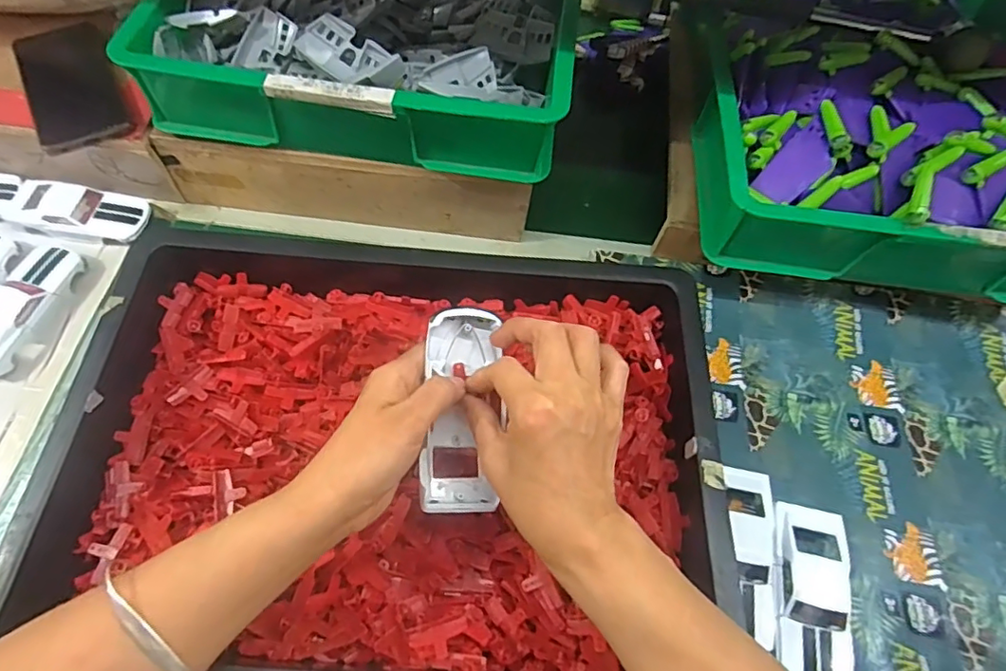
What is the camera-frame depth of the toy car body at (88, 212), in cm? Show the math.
Edge pixels: (12, 201), (147, 223)
Actual size parallel to the image plane ≈ 13.6 cm
Apparent size = √((147 - 12)² + (223 - 201)²) = 137 px
Focal length ≈ 570 px
Distance = focal length × actual size / apparent size = 570 × 13.6 / 137 = 56.6 cm
